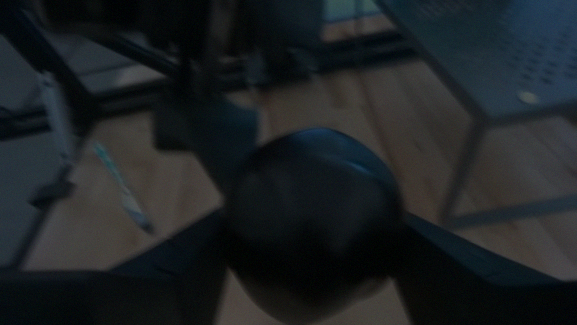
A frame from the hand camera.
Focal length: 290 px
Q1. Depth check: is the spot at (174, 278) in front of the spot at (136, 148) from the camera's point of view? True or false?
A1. true

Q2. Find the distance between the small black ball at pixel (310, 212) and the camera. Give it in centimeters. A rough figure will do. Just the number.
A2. 7

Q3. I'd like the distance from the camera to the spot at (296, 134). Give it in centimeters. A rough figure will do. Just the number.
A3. 8

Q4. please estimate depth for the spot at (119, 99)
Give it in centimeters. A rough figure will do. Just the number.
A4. 55

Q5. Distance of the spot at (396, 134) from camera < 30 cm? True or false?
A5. false

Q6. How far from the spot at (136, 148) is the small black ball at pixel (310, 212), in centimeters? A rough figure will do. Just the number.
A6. 47

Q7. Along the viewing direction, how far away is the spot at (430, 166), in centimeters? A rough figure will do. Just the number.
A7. 35

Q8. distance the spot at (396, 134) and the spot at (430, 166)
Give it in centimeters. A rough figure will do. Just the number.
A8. 7

